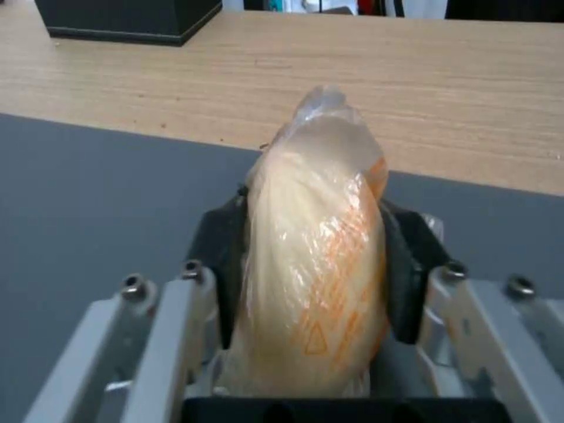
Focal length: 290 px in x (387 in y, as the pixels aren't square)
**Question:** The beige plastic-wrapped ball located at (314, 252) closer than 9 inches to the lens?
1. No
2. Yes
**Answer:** 2. Yes

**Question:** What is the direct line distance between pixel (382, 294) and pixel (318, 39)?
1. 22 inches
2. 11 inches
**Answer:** 2. 11 inches

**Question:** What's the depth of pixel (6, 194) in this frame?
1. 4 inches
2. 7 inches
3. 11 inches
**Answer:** 2. 7 inches

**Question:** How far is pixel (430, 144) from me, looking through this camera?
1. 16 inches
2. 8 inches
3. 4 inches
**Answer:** 2. 8 inches

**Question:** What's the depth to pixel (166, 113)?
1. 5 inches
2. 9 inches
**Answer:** 2. 9 inches

